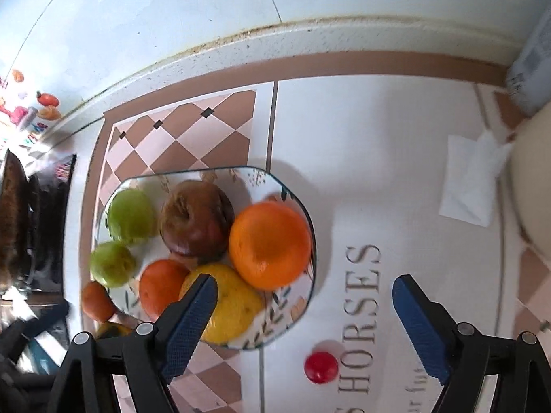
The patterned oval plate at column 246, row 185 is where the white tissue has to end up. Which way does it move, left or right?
Left.
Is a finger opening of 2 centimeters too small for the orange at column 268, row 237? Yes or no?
Yes.
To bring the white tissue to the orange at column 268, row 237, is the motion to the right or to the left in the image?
Left.
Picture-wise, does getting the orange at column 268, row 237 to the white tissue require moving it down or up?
Up.
